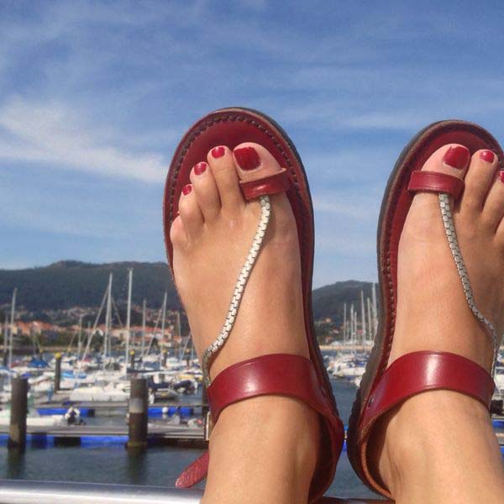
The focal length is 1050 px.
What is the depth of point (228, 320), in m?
0.646
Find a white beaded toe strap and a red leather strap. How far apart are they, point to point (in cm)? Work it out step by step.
White beaded toe strap: at (238, 290), depth ≈ 65.2 cm
Red leather strap: at (416, 383), depth ≈ 62.3 cm
Difference in the image plane ≈ 12.0 cm
Depth difference = 65.2 - 62.3 = 2.9 cm
Distance = √(difference in the image plane² + depth difference²) = √(12.0² + 2.9²) = 12.3 cm
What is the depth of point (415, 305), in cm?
65.6
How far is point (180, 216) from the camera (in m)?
0.682
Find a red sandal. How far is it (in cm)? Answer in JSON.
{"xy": [416, 363], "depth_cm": 62.9}
